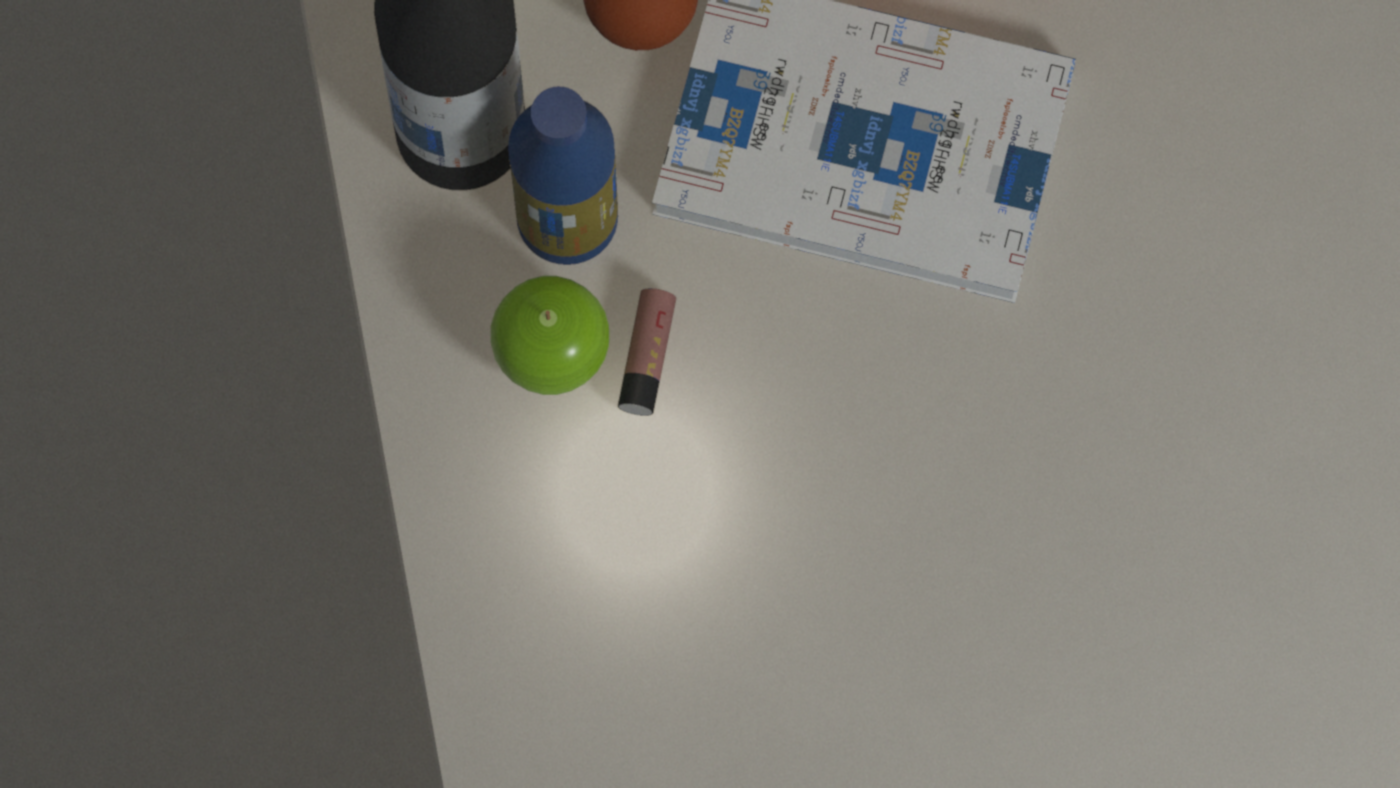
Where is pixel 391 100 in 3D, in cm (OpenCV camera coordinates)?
(-17.2, -16.4, 268.3)

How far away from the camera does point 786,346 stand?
2735mm

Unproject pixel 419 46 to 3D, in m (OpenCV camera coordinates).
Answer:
(-0.150, -0.186, 2.573)

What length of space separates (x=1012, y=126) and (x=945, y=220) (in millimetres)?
69

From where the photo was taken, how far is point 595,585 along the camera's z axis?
106.03 inches

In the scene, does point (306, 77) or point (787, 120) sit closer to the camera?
point (787, 120)

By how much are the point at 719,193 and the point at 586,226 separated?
0.295 ft

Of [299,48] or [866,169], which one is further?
[299,48]

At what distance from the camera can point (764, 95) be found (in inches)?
108.59

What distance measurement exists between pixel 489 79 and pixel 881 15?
27.3 cm

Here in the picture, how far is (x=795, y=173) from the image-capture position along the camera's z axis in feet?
9.003

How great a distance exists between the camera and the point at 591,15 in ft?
9.030

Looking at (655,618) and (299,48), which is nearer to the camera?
(655,618)

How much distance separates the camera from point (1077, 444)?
2.717 metres

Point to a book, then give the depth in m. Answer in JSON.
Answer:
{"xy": [866, 140], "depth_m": 2.750}

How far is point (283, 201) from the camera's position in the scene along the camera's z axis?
363.5cm

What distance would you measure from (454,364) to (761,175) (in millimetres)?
206

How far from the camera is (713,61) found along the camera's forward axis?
108.83 inches

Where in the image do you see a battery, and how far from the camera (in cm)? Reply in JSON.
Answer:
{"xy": [647, 352], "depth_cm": 271.2}
